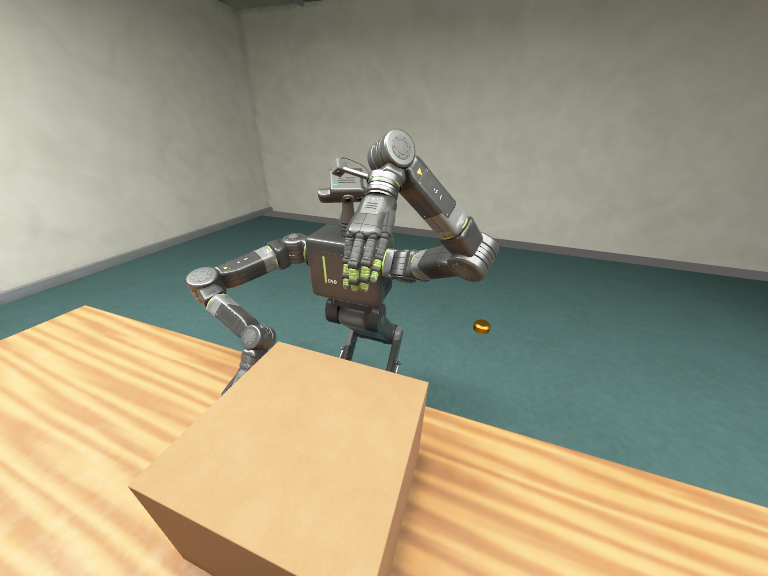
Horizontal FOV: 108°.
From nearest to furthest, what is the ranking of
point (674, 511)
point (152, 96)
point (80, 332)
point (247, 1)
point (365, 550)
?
point (365, 550) → point (674, 511) → point (80, 332) → point (152, 96) → point (247, 1)

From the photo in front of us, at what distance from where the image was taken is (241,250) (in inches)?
161.91

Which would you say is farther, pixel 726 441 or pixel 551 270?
pixel 551 270

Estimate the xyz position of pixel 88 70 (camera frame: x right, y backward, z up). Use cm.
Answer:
(-323.8, -308.9, 238.3)

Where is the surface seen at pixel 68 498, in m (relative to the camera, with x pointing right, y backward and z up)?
(-0.695, -0.621, -0.463)

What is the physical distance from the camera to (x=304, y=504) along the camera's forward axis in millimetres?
399

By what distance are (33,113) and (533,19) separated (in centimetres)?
564.8

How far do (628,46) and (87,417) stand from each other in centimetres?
564.3

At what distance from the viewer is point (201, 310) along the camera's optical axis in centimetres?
274.3

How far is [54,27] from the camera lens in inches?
110.48

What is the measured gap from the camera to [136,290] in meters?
3.04

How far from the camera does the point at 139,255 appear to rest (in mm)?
3799

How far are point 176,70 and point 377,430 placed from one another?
553.1 centimetres

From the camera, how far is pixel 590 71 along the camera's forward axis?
3.60m

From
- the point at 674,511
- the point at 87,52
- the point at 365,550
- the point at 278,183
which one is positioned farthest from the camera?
the point at 278,183

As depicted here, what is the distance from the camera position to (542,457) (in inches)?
28.63

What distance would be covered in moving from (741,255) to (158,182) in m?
8.21

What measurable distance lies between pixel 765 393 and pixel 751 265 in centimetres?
327.7

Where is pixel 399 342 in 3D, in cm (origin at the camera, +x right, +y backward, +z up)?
(8.4, -152.0, -29.4)

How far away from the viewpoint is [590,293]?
127.80 inches

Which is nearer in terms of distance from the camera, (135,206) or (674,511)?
(674,511)

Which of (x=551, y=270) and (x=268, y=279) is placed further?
(x=551, y=270)

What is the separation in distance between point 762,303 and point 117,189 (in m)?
7.69
